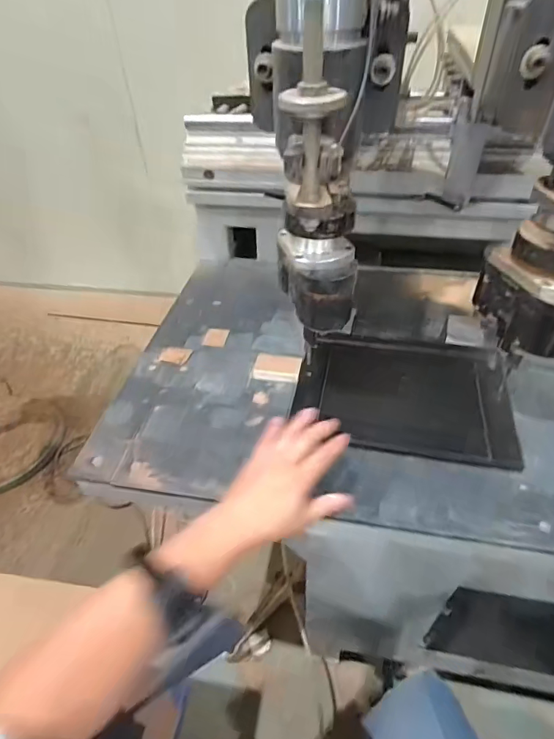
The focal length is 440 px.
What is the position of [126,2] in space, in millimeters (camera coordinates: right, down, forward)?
(-499, -1216, 1461)

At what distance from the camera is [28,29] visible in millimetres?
1342

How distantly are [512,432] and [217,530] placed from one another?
0.391 meters

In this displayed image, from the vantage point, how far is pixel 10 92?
57.57 inches

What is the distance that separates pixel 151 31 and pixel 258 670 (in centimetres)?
202.5

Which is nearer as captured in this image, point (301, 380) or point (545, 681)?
point (301, 380)

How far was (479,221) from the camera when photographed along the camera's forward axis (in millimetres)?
766

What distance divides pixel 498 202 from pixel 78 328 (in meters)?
1.763

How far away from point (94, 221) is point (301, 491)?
1984mm

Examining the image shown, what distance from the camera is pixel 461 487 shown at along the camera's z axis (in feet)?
1.700

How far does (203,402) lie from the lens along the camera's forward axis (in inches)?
24.83

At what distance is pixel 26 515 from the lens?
53.06 inches

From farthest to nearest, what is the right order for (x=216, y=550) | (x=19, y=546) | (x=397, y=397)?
(x=19, y=546), (x=397, y=397), (x=216, y=550)

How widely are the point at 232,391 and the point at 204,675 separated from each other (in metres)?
0.782

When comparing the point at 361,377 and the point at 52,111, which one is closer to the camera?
the point at 361,377

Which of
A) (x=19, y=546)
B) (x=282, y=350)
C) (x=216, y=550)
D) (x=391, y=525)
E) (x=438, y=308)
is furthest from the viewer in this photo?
(x=19, y=546)

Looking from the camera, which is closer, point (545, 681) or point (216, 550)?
point (216, 550)

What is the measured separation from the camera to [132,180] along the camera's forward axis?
6.219ft

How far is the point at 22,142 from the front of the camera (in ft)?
5.451

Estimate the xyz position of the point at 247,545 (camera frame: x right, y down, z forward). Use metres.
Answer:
(-0.026, 0.155, 0.389)

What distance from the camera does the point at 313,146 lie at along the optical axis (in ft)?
1.299

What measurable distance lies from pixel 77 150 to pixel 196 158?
1295 millimetres

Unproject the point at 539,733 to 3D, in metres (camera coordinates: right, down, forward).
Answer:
(0.631, 0.876, 1.063)
